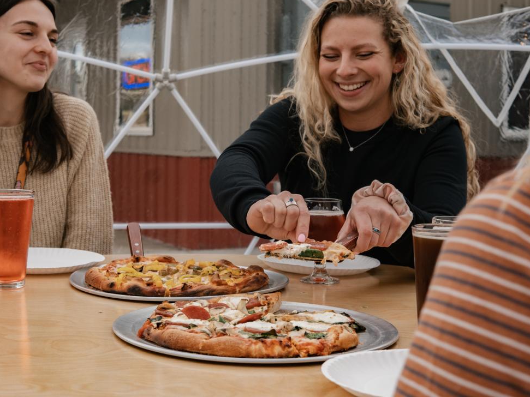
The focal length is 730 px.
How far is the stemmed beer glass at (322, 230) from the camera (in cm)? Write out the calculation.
Opposite edges: (325, 197), (321, 284)
True size ≈ 26.5 cm
Size in pixels = sqrt((325 - 321)^2 + (284 - 197)^2) = 87 px
Depth = focal length * true size / size in pixels = 730 * 26.5 / 87 = 222.4 cm
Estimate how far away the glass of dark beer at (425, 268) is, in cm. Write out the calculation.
Opposite edges: (418, 224), (418, 317)
True size ≈ 21.8 cm
Size in pixels = 317 - 224 = 93 px
Depth = focal length * true size / size in pixels = 730 * 21.8 / 93 = 171.1 cm
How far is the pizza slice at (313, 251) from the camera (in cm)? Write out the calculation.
Opposite edges: (260, 245), (355, 255)
True size ≈ 29.2 cm
Size in pixels = sqrt((355 - 260)^2 + (255 - 245)^2) = 96 px
Depth = focal length * true size / size in pixels = 730 * 29.2 / 96 = 222.0 cm
